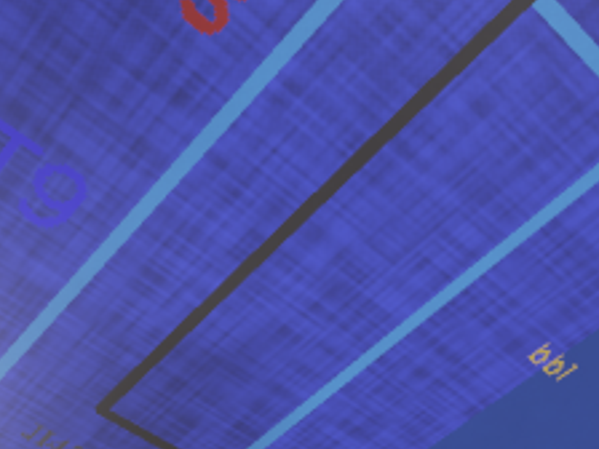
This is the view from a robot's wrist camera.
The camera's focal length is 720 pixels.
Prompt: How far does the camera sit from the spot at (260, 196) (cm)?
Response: 14.6 cm

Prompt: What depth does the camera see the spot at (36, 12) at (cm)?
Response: 12.6 cm

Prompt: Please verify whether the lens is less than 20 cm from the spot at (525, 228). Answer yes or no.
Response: Yes

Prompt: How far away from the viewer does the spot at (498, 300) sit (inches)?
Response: 6.4 in

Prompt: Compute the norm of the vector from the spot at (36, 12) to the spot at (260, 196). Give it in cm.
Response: 5.3 cm

